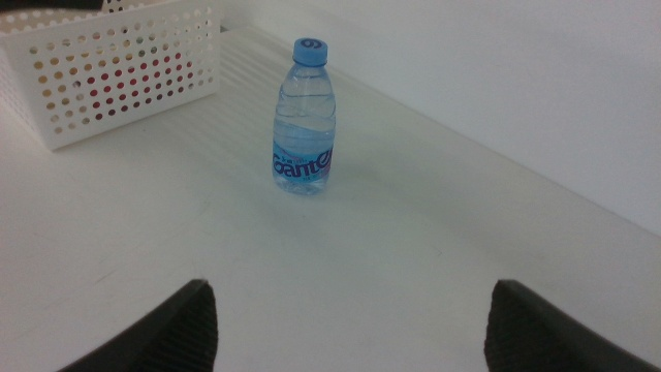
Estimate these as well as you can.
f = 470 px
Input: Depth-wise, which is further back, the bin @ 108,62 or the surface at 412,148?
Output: the surface at 412,148
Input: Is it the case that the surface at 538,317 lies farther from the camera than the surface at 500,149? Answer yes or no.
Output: no
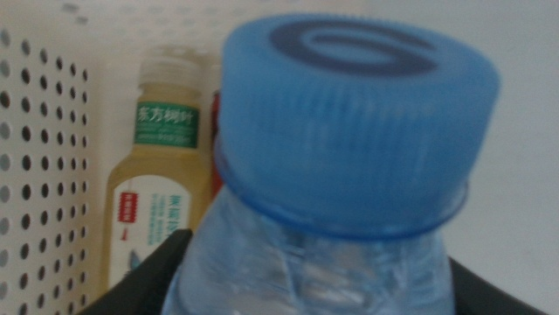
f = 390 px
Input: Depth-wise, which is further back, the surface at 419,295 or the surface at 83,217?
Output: the surface at 83,217
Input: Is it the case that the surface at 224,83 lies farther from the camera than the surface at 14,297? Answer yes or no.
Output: yes
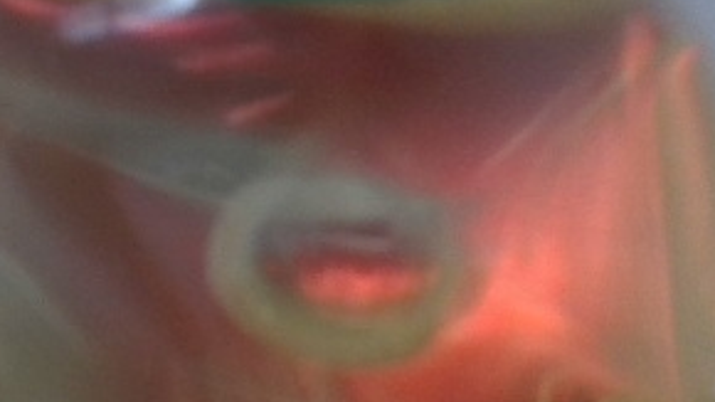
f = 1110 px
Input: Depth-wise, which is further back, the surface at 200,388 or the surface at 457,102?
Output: the surface at 457,102
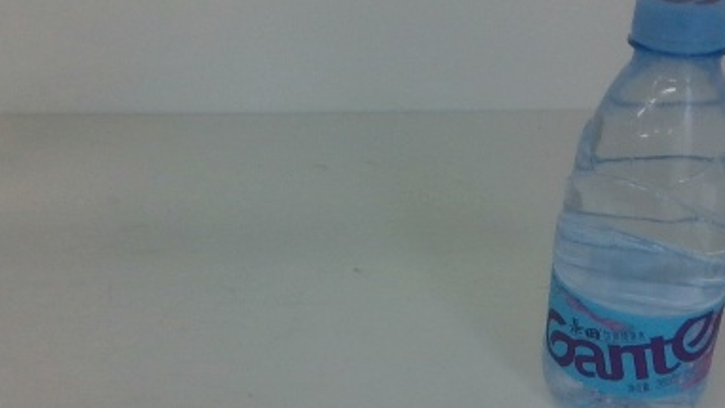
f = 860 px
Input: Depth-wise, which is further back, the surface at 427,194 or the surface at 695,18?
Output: the surface at 427,194
